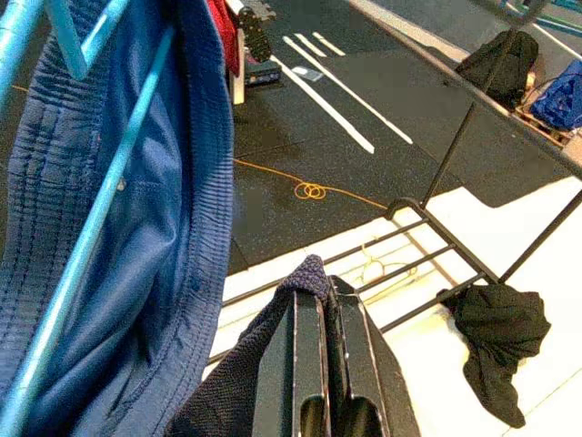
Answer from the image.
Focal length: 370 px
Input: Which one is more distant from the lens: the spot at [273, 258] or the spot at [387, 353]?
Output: spot at [273, 258]
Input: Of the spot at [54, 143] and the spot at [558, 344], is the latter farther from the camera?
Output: yes
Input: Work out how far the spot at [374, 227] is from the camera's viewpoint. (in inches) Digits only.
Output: 45.1
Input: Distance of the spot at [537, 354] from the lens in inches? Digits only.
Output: 34.9
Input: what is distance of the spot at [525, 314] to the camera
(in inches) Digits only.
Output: 34.9
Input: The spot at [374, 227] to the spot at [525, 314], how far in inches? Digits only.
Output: 17.8
